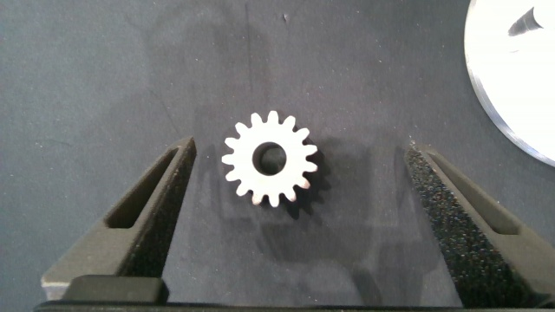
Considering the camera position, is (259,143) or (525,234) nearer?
(525,234)

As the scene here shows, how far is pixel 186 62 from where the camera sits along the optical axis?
0.15 metres

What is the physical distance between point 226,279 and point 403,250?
93 millimetres

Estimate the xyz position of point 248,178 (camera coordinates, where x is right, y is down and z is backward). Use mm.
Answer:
(-13, 10, -126)

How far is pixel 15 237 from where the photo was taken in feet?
0.51

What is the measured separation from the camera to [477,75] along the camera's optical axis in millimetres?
136

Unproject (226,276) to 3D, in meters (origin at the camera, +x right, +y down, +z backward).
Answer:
(-0.027, 0.064, -0.148)

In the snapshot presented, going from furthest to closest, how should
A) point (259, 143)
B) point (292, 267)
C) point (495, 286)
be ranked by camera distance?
point (292, 267)
point (259, 143)
point (495, 286)

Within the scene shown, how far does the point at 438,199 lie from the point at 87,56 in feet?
0.61

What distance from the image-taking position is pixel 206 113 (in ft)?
0.49

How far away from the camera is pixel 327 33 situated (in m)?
0.15

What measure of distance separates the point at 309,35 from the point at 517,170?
0.13 meters

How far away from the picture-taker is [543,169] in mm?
140

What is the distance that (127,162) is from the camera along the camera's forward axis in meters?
0.15

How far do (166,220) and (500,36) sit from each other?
0.17 metres

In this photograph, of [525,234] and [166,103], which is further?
[166,103]

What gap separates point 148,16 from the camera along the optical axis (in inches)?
6.01

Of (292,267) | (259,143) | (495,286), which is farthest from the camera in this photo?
(292,267)

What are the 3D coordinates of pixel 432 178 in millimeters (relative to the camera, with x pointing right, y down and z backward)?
(56, 8, -101)

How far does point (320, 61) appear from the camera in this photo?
147mm

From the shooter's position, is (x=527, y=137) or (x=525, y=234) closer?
(x=525, y=234)

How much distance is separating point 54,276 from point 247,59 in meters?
0.12

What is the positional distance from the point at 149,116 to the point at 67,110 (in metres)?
0.05
